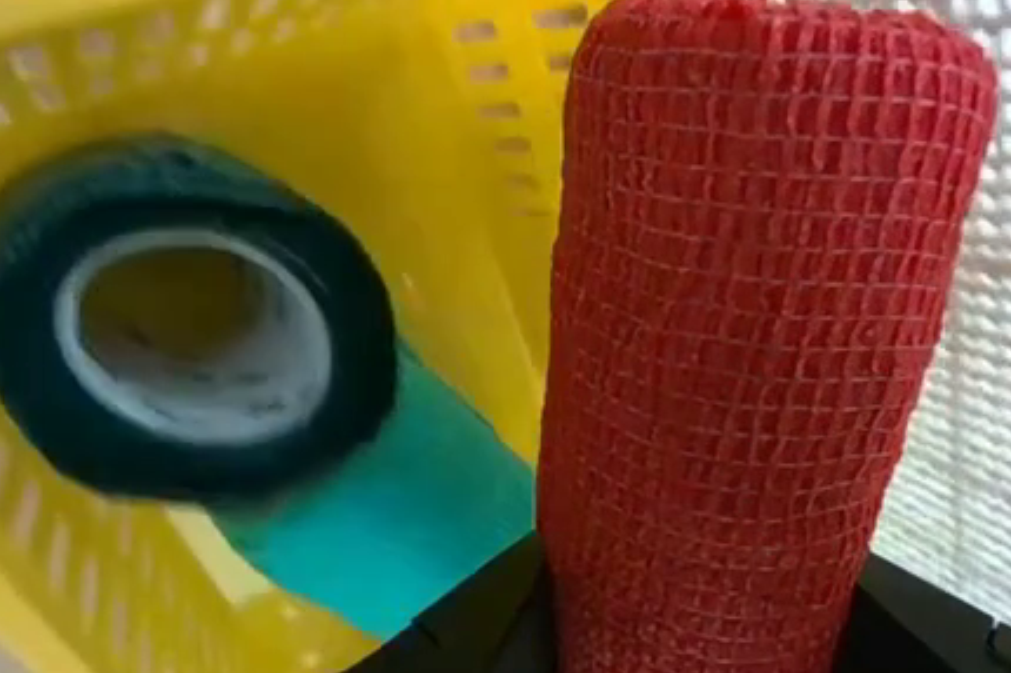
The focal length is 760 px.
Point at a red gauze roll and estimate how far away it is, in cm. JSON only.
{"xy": [781, 123], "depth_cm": 5.7}
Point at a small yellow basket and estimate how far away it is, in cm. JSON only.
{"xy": [379, 92], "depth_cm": 14.0}
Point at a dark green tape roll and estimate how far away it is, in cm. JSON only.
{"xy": [212, 427], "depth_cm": 9.8}
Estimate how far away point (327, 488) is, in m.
0.12
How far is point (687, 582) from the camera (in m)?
0.07
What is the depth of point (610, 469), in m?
0.07
